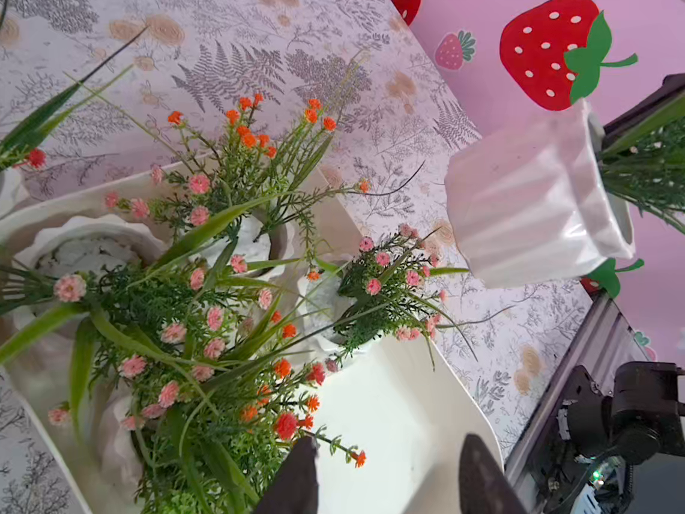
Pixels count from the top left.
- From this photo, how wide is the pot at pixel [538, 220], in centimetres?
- ~8.1cm.
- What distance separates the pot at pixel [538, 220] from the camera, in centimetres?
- ~20.9cm.
